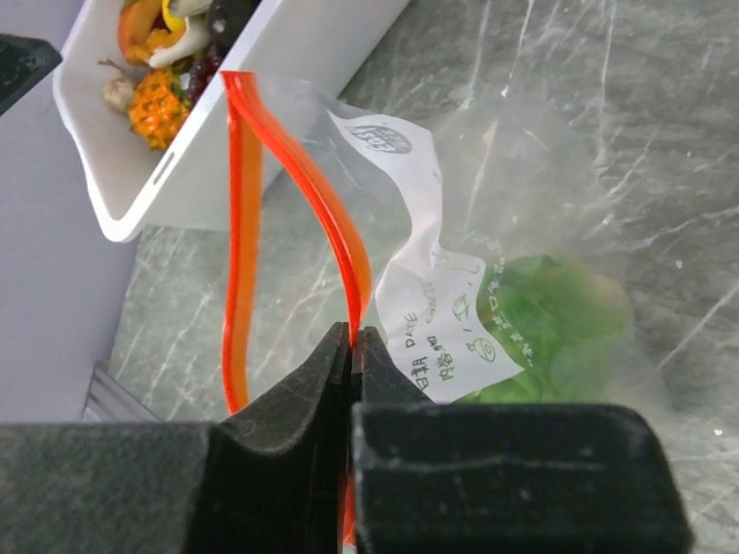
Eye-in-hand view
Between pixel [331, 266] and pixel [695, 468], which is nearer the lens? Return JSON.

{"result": "pixel [695, 468]"}

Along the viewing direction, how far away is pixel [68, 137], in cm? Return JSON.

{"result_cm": 64.9}

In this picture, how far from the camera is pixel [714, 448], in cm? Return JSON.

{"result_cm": 30.8}

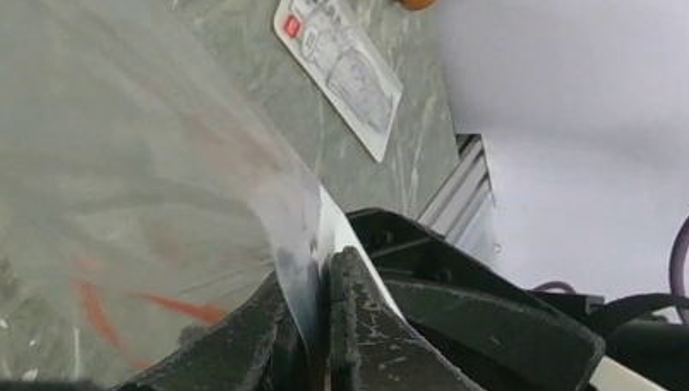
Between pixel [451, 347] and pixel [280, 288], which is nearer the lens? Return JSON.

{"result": "pixel [280, 288]"}

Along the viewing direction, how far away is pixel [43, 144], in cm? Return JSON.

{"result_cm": 33.7}

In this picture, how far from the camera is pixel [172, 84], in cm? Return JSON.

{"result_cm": 40.1}

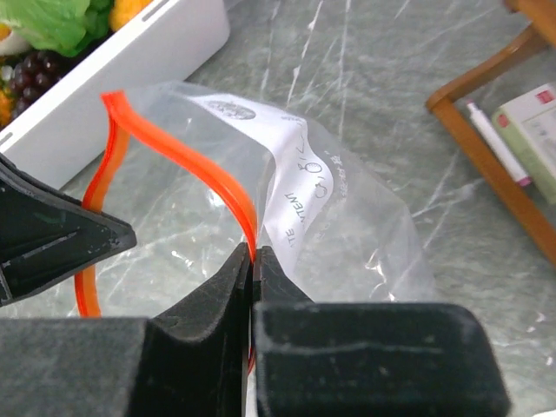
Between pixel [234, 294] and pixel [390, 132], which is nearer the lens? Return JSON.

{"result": "pixel [234, 294]"}

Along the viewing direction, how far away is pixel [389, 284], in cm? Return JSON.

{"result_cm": 39.7}

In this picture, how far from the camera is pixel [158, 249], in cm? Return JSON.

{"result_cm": 46.5}

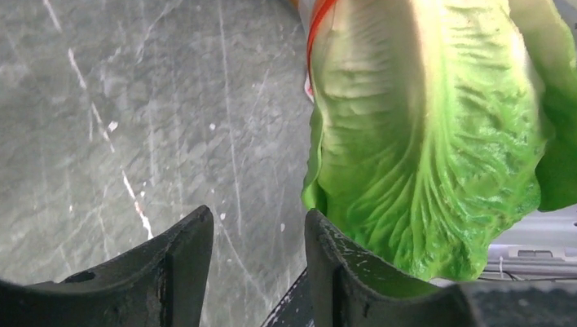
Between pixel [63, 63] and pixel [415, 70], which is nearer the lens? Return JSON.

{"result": "pixel [415, 70]"}

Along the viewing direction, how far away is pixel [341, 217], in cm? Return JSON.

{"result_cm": 17.3}

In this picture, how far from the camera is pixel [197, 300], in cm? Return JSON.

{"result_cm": 12.1}

